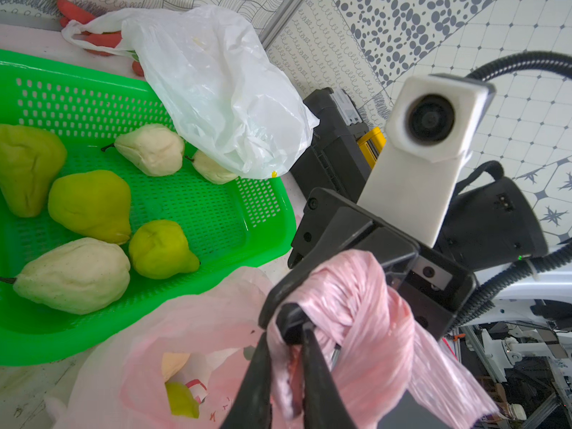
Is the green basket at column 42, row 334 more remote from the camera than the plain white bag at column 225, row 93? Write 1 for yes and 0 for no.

0

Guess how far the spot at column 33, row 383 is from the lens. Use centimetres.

22.8 cm.

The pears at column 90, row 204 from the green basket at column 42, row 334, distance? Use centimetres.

11.7 cm.

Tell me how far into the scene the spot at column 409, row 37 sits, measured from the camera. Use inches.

22.8 in.

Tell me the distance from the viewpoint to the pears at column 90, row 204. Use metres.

0.250 m.

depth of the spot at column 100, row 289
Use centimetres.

23.7 cm.

